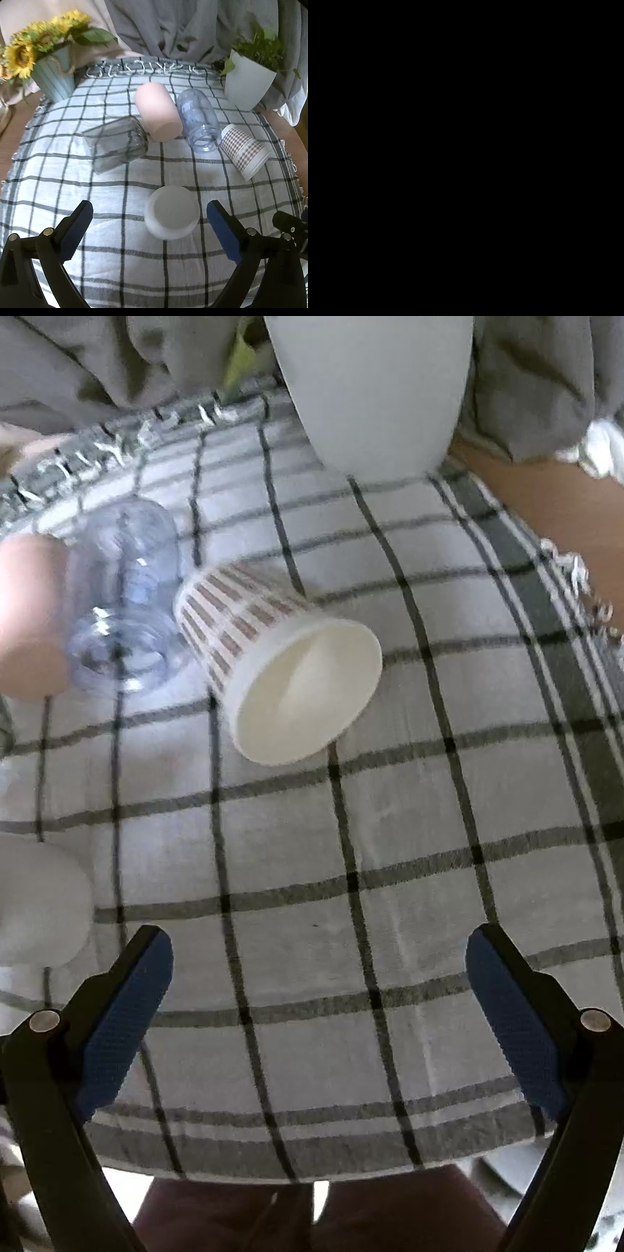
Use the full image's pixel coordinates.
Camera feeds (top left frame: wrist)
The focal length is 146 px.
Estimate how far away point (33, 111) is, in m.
0.349
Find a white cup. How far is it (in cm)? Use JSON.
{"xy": [171, 212], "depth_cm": 14.3}
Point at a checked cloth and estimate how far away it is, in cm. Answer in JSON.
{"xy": [127, 261], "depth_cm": 16.4}
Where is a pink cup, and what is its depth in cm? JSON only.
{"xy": [158, 111], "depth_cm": 23.1}
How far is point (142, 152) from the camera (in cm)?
22.9
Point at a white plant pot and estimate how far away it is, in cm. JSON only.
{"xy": [247, 81], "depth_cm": 26.2}
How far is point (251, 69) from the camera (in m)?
0.227
